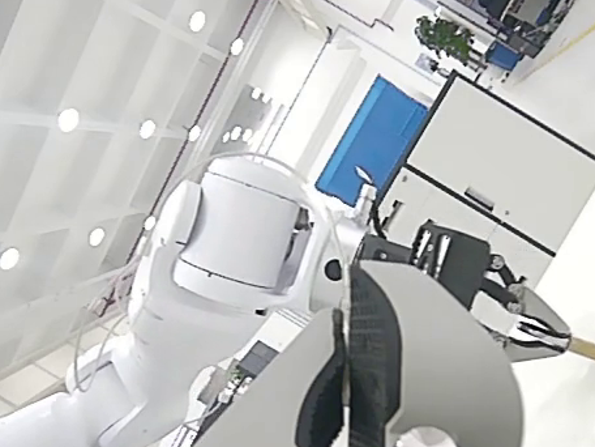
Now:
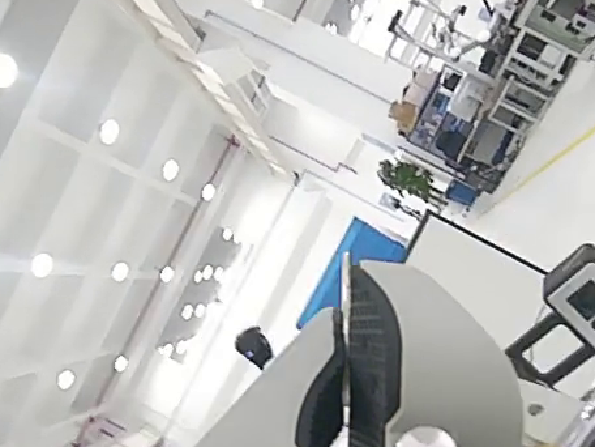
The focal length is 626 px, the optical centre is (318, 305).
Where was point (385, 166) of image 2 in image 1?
[423, 23]
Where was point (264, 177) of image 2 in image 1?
[295, 31]
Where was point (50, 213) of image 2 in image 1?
[73, 65]
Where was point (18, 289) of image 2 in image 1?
[47, 144]
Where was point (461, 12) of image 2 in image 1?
out of view
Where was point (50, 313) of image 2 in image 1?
[76, 169]
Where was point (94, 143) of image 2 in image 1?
out of view
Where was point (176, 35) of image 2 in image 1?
out of view
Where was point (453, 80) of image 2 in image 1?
out of view
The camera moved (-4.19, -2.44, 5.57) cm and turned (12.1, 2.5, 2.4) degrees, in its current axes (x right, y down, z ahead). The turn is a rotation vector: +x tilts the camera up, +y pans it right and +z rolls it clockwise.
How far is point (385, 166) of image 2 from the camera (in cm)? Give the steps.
Same point in image 1: (423, 23)
Lens distortion: small
Corrected for the turn = (423, 23) rotated by (-12.1, -2.5, -2.4) degrees = (381, 168)
Disparity in x = 381 - 385 = -4 px, too small to triangulate
Depth by eye ≈ 738.7 cm
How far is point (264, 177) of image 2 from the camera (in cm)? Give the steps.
Same point in image 1: (295, 31)
Lens distortion: small
Corrected for the turn = (295, 31) rotated by (-12.1, -2.5, -2.4) degrees = (262, 178)
Disparity in x = 262 - 264 = -2 px, too small to triangulate
Depth by eye ≈ 772.0 cm
